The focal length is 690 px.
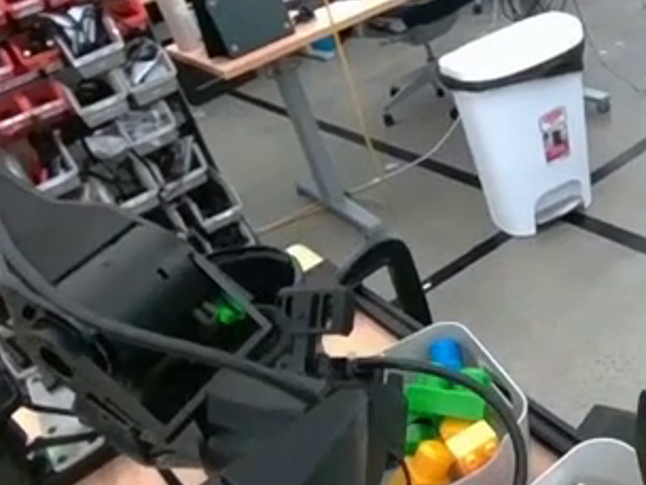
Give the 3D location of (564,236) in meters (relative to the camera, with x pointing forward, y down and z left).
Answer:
(2.203, -0.024, -0.807)

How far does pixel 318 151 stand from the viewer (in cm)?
280.7

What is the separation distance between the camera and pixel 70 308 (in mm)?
291

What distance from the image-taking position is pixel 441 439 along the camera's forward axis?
48.4 cm

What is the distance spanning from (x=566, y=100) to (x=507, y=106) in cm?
21.8

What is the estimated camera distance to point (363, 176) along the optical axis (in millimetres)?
3117

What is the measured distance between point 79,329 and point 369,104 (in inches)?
141.28

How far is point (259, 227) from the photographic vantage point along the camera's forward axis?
3.036 m

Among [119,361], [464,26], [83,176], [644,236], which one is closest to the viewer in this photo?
[119,361]

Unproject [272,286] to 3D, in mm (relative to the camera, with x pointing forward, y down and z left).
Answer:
(657, 43, 45)

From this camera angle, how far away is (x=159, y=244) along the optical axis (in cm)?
32.3

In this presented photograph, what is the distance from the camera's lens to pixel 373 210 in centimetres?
282.0

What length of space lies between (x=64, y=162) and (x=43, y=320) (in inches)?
79.23

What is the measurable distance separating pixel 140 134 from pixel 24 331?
202.2 cm

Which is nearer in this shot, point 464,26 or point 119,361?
point 119,361

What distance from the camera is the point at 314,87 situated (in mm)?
4207

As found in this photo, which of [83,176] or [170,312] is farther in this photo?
[83,176]
